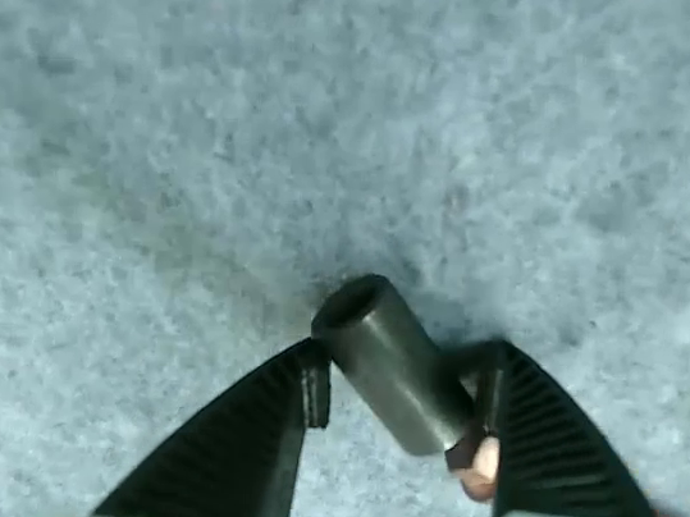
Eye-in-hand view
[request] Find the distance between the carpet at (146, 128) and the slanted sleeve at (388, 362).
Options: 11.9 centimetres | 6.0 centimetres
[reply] 6.0 centimetres
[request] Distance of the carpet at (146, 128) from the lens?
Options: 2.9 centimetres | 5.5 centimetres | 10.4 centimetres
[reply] 10.4 centimetres
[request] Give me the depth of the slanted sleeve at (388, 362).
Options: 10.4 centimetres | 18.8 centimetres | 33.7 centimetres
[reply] 10.4 centimetres
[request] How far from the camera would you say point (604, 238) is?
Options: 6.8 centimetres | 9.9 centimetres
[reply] 9.9 centimetres
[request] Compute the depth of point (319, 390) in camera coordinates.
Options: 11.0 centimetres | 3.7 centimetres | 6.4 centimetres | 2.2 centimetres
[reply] 11.0 centimetres
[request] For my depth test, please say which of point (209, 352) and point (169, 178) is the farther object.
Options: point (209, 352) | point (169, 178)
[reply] point (209, 352)
